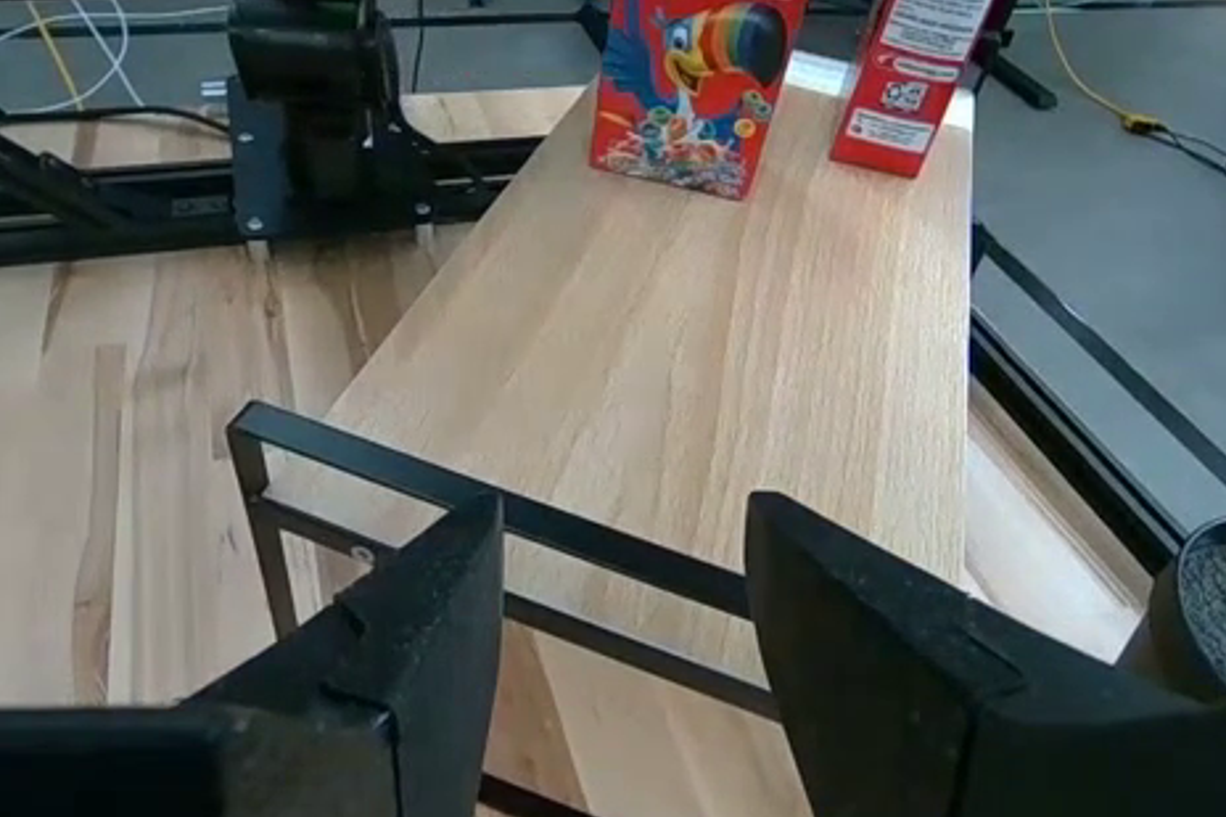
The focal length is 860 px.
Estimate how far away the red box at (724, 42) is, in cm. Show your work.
Physical span: about 7.1 cm
Edge pixels: (610, 26), (788, 51)
Span in pixels = sqrt((788 - 610)^2 + (51 - 26)^2) = 180 px
Distance from the camera = focal length * physical span / span in pixels = 860 * 7.1 / 180 = 33.9 cm
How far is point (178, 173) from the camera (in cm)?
57.6
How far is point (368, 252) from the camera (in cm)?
56.8
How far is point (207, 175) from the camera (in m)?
0.578
